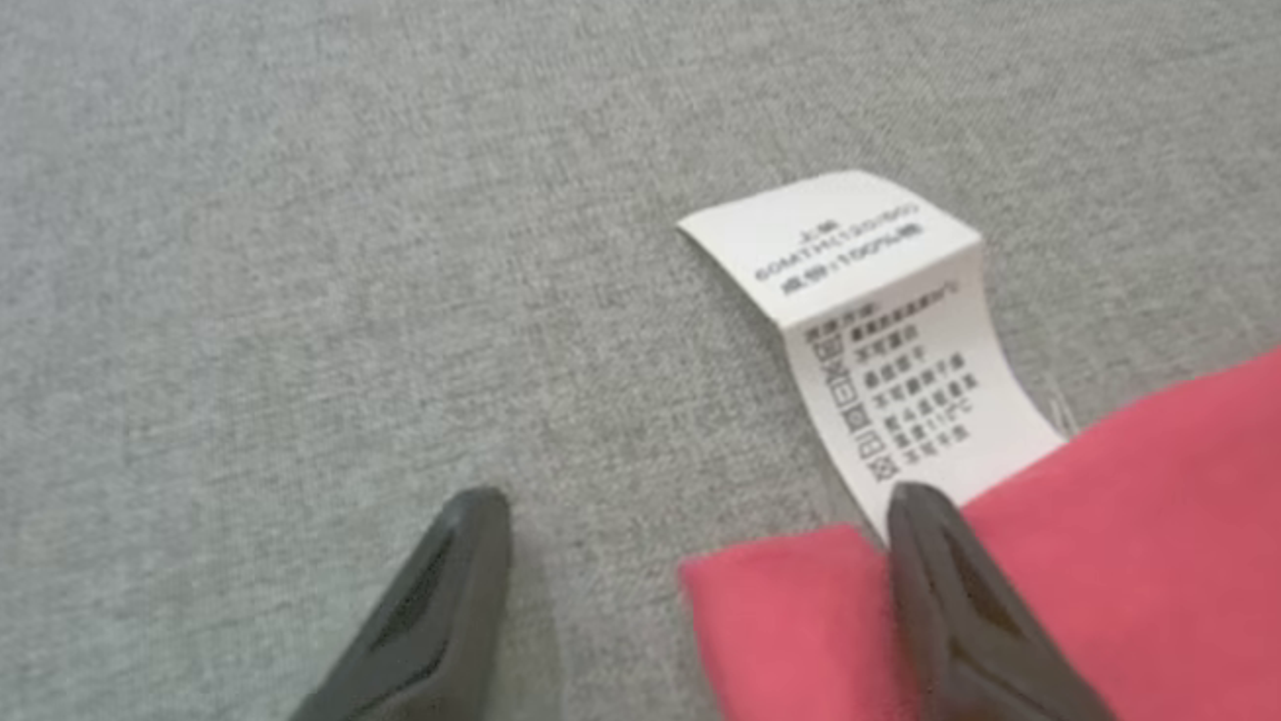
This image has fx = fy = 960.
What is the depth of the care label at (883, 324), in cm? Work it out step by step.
True size ≈ 2.9 cm
Edge pixels: (794, 381), (984, 261)
Size in pixels = √((984 - 794)² + (381 - 261)²) = 225 px
Distance = focal length × true size / size in pixels = 960 × 2.9 / 225 = 12.4 cm
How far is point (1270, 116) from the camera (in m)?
0.14
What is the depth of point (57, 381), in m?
0.12
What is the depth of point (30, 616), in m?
0.11
